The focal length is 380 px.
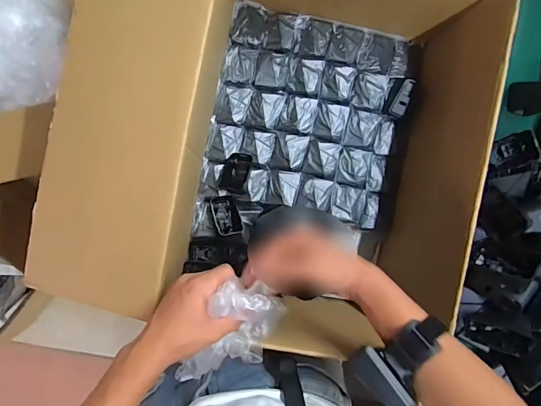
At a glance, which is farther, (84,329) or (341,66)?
(84,329)

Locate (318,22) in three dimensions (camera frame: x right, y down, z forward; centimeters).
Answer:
(8.3, -31.9, 66.6)

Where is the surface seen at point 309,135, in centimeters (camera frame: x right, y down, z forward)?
(7.1, -12.3, 69.2)

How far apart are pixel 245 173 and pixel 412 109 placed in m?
0.323

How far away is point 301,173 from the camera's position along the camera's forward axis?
0.696 meters

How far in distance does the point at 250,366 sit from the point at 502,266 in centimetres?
34.4

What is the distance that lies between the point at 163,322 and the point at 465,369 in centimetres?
29.0

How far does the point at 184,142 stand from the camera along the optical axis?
1.472 ft

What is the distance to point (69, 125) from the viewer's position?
0.493 metres

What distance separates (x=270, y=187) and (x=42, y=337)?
3.303ft

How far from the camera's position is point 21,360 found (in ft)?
3.983

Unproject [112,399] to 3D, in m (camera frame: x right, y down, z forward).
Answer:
(-0.146, 0.181, 0.354)

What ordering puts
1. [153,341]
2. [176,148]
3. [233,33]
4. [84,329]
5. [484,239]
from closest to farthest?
[153,341] → [176,148] → [484,239] → [233,33] → [84,329]

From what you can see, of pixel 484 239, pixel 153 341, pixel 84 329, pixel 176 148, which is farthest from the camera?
pixel 84 329

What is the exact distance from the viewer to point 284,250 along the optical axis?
0.453 metres

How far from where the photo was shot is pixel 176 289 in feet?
1.368

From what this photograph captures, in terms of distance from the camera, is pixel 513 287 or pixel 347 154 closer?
pixel 513 287

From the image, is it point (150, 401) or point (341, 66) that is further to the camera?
point (341, 66)

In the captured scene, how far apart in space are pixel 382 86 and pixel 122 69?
0.439 m

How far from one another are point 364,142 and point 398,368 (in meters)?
0.413

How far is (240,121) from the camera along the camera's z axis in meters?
0.681

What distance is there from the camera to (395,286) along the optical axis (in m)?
0.404

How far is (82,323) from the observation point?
1.208m
